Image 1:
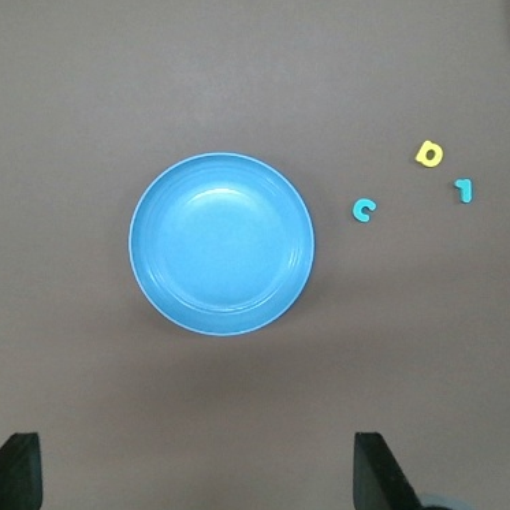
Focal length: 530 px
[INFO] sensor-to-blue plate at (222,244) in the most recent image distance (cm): 58.5
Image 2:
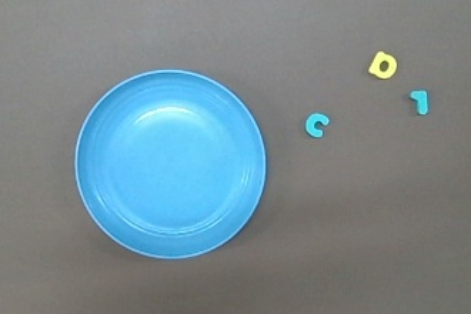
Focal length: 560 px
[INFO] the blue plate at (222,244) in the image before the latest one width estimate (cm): 19.8
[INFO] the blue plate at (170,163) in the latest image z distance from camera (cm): 59.1
